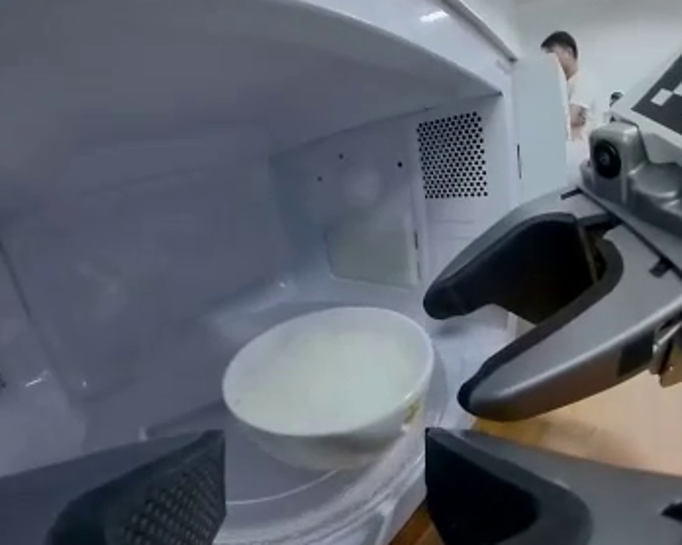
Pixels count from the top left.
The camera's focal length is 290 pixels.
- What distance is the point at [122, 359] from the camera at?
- 24.6 cm
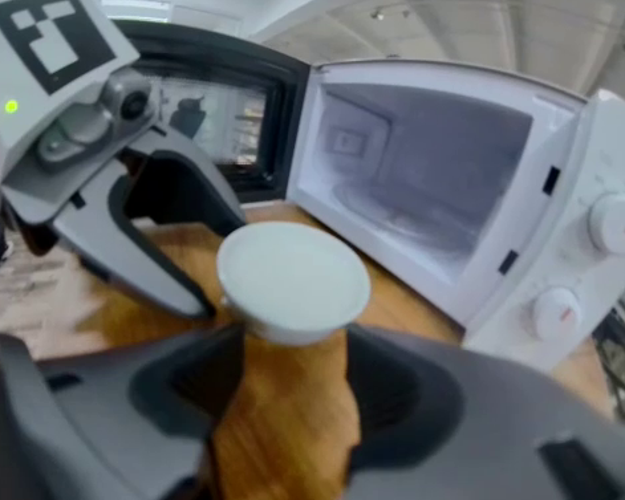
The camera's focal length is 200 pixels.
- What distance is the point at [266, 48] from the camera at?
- 17.8 cm
